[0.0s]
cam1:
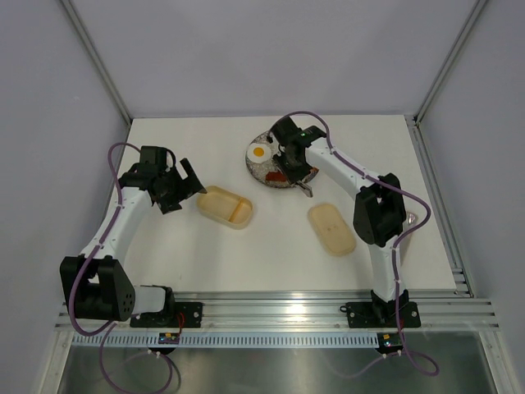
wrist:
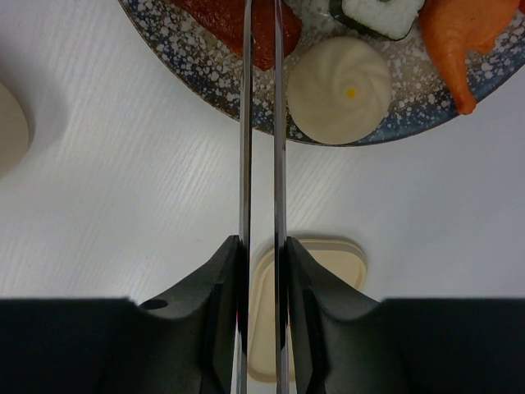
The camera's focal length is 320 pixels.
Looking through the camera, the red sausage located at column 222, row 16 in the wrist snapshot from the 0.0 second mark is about 0.162 metres away.
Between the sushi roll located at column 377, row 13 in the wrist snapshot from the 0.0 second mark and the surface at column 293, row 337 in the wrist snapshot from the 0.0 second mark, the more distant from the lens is the sushi roll located at column 377, row 13 in the wrist snapshot from the 0.0 second mark.
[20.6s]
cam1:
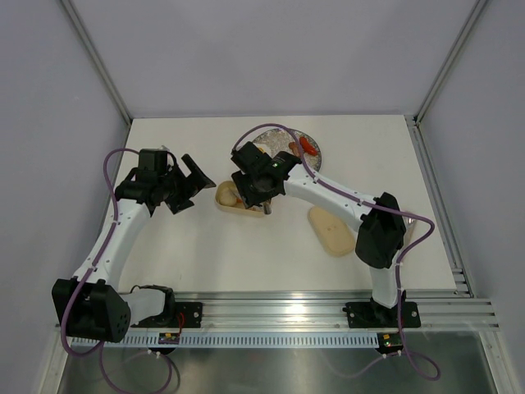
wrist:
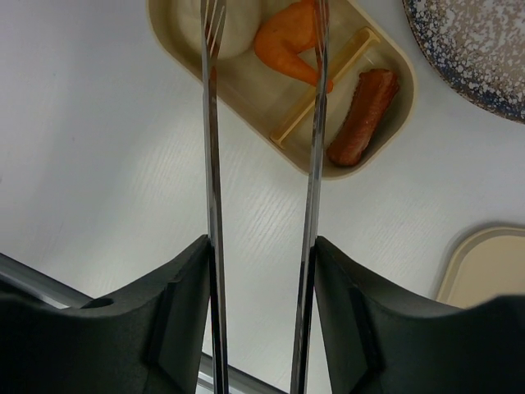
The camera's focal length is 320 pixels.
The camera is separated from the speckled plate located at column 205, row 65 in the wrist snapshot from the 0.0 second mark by 0.183 metres.
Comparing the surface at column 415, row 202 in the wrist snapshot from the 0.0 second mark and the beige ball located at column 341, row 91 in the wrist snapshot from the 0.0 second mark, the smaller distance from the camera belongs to the beige ball located at column 341, row 91 in the wrist snapshot from the 0.0 second mark.
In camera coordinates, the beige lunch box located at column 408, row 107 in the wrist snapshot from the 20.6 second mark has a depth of 0.213 metres.
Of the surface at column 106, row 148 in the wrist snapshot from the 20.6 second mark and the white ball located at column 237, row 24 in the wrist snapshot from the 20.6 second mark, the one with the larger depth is the surface at column 106, row 148 in the wrist snapshot from the 20.6 second mark.
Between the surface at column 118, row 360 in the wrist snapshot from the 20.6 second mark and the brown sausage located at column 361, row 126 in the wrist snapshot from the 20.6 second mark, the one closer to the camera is the surface at column 118, row 360 in the wrist snapshot from the 20.6 second mark.
